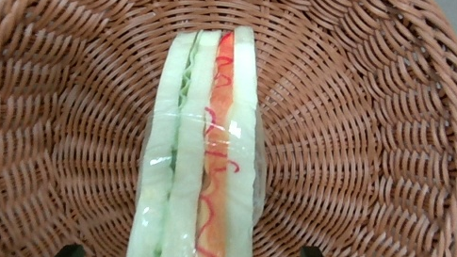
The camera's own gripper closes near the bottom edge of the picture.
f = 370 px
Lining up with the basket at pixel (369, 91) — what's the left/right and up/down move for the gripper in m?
Roughly 0.105 m right and 0.068 m up.
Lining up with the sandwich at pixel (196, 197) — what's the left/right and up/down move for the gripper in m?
Roughly 0.002 m right and 0.029 m up.
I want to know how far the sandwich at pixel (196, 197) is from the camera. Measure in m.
Depth: 0.150 m.
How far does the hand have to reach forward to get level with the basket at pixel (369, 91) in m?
Approx. 0.077 m.
